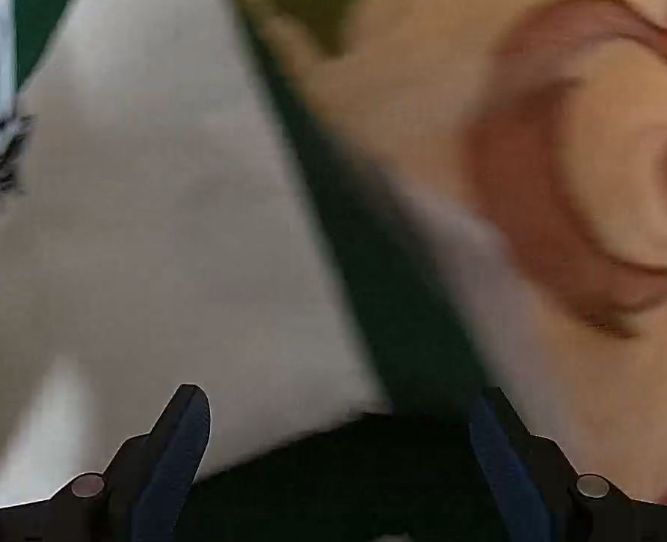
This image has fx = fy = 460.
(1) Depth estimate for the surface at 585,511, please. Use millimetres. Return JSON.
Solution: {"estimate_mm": 63}
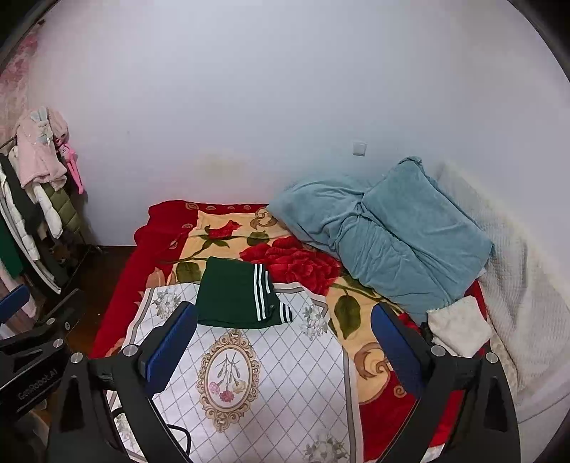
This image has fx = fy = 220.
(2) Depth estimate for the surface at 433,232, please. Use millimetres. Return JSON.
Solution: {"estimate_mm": 825}
